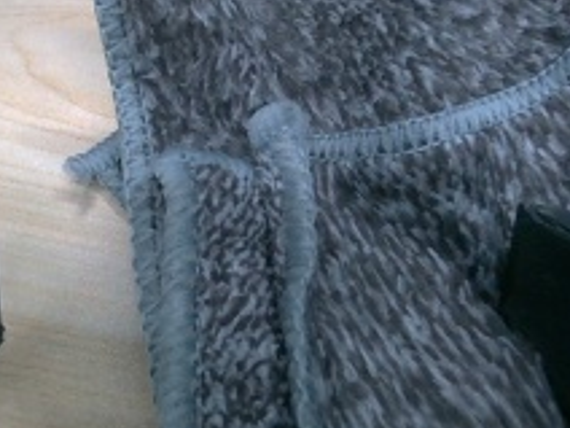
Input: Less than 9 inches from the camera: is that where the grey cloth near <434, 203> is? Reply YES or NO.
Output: YES
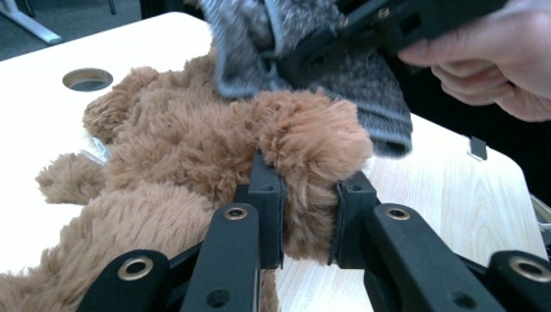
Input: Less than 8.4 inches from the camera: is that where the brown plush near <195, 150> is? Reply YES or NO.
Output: YES
